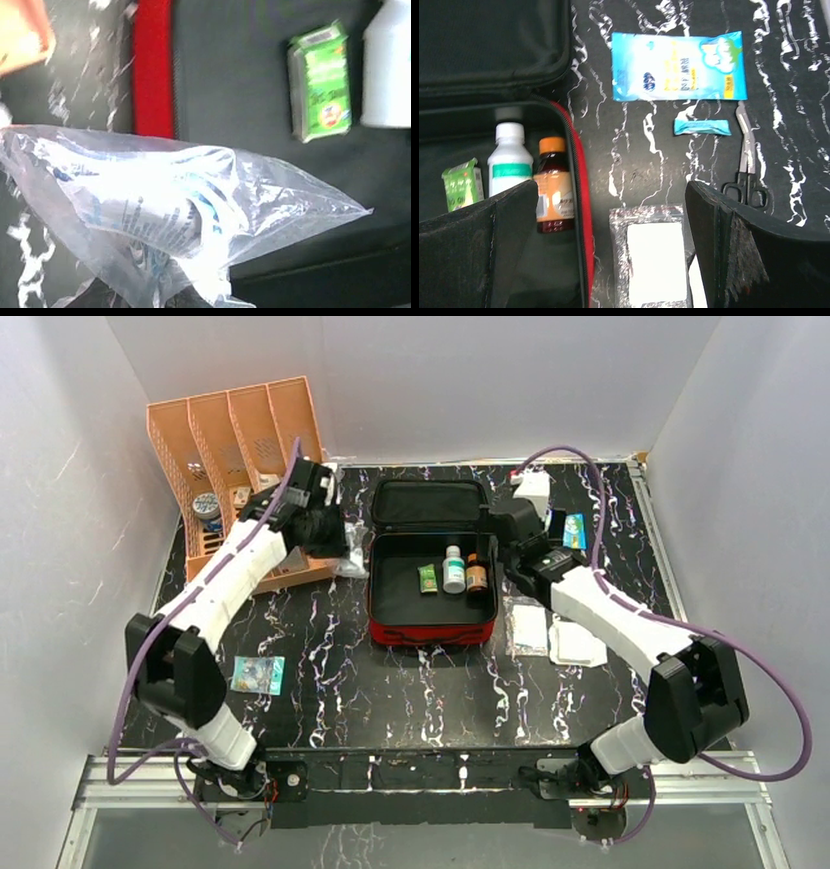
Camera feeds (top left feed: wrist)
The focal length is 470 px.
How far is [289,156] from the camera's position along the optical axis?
0.338 metres

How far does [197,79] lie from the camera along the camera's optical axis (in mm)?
306

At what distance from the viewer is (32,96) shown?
27.9cm

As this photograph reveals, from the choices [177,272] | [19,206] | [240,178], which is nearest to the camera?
[177,272]

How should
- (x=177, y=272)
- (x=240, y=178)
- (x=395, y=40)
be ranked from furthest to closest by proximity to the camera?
(x=395, y=40)
(x=240, y=178)
(x=177, y=272)

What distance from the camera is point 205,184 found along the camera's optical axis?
0.473ft

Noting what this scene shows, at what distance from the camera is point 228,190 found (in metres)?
0.150

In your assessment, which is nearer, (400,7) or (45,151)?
(45,151)

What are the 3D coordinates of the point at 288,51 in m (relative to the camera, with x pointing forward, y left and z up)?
(0.319, -0.053, 0.066)

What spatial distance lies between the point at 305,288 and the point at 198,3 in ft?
0.665

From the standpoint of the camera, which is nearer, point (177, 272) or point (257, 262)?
point (177, 272)

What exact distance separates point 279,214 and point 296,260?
0.682ft

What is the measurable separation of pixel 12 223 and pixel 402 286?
10.46 inches

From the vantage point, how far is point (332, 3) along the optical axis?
330 millimetres

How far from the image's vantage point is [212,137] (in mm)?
316

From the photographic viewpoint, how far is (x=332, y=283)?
332mm

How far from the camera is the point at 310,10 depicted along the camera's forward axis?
32.6 centimetres

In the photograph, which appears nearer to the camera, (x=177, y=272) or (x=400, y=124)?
(x=177, y=272)

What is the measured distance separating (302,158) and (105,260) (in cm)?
22.8

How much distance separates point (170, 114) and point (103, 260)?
0.338 feet

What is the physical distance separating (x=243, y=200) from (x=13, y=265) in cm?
20.3

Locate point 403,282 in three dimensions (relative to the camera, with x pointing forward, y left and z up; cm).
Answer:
(33.1, -13.7, -9.0)

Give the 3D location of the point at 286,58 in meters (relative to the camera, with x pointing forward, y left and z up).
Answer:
(0.325, -0.053, 0.063)
